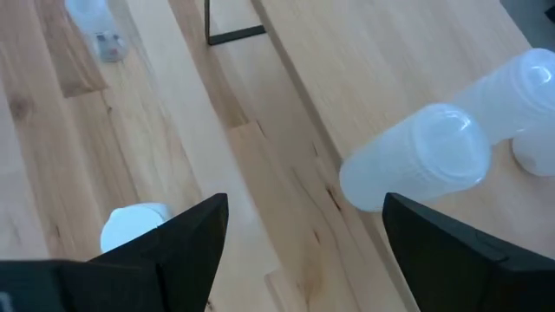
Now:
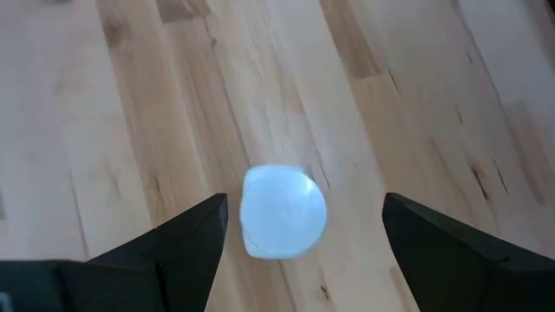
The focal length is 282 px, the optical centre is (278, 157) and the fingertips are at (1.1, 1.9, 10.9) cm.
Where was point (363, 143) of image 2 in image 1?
[237, 177]
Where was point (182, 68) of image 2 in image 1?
[81, 133]
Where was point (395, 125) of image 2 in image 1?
[263, 161]
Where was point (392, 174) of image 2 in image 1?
[263, 200]
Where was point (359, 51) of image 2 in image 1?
[231, 107]
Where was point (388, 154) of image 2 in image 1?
[258, 185]
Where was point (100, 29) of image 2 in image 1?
[6, 107]
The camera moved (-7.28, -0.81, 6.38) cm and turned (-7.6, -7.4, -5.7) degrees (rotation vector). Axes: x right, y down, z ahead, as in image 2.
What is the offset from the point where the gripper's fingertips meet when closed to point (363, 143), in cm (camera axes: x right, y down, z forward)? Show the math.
Match in image 1: (237, 177)
Lens distortion: small
With the camera's turn undone = (237, 177) rotated by (7.6, 7.4, 5.7) degrees = (274, 137)
Disparity in x = 274 - 363 = -89 px
Pixels from centre = 274 - 278 = -4 px
Depth = (focal length * move right - pixels from centre * move ahead) / disparity = (282 * (-7.28) - (-4) * 6.38) / (-89) = (-2052.96 - (-25.52)) / (-89) = -2027.44 / (-89) = 22.8 cm
Right of the camera = (x - centre x) * depth / focal length = (363 - 278) * 22.8 / 282 = 6.9 cm
Down from the camera = (y - centre y) * depth / focal length = (143 - 157) * 22.8 / 282 = -1.1 cm
From the fingertips = (right, down, depth) - fingertips = (6.9, -1.1, 22.8) - (1.1, 1.9, 10.9) = (5.8, -3.0, 11.9) cm
Between the fingers? no
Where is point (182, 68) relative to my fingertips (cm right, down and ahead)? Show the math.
Match in image 1: (81, 133)
Lens distortion: small
With the camera's turn undone = (81, 133) rotated by (7.6, 7.4, 5.7) degrees = (132, 81)
Disparity in x = 132 - 182 = -50 px
Pixels from centre = 132 - 278 = -146 px
Depth = (focal length * move right - pixels from centre * move ahead) / disparity = (282 * (-7.28) - (-146) * 6.38) / (-50) = (-2052.96 - (-931.48)) / (-50) = -1121.48 / (-50) = 22.4 cm
Right of the camera = (x - centre x) * depth / focal length = (182 - 278) * 22.4 / 282 = -7.6 cm
Down from the camera = (y - centre y) * depth / focal length = (68 - 157) * 22.4 / 282 = -7.1 cm
From the fingertips = (right, down, depth) - fingertips = (-7.6, -7.1, 22.4) - (1.1, 1.9, 10.9) = (-8.7, -9.0, 11.5) cm
Between the fingers? no
